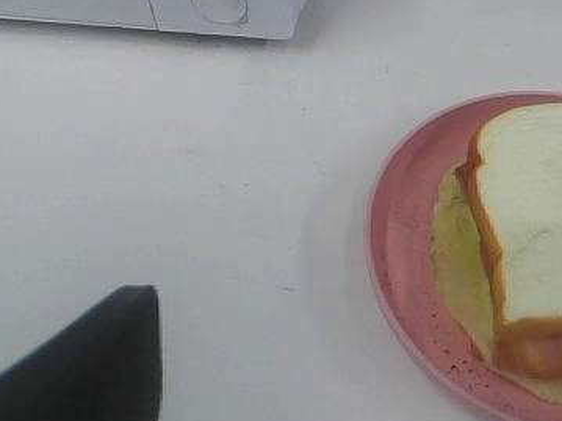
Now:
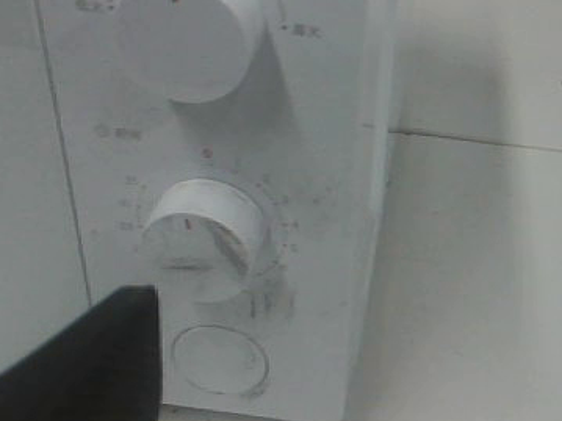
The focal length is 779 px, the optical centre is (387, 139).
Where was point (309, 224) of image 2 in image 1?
out of view
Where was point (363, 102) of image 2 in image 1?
out of view
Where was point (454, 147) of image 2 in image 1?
out of view
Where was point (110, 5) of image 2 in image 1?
out of view
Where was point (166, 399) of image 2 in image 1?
[193, 30]
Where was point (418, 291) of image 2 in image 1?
out of view
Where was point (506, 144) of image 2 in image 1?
out of view
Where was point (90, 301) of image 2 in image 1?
out of view
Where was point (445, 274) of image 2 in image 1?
out of view
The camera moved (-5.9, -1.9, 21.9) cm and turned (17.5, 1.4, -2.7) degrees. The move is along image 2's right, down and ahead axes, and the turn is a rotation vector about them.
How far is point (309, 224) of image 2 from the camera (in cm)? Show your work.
Match in image 1: out of view, so can't triangulate
Depth by eye: about 25.2 cm
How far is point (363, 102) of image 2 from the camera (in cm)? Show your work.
Match in image 1: out of view, so can't triangulate
Depth by eye: about 23.0 cm
